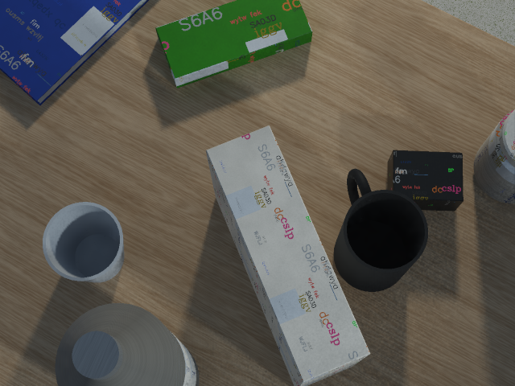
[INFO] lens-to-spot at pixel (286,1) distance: 93.6 cm
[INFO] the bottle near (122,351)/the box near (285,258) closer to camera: the bottle
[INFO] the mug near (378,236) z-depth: 88.9 cm
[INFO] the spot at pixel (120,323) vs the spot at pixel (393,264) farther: the spot at pixel (393,264)
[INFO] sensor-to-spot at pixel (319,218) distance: 89.9 cm
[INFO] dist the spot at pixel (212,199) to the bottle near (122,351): 34.8 cm
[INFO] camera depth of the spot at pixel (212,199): 90.5 cm
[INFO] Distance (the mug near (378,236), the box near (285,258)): 19.1 cm
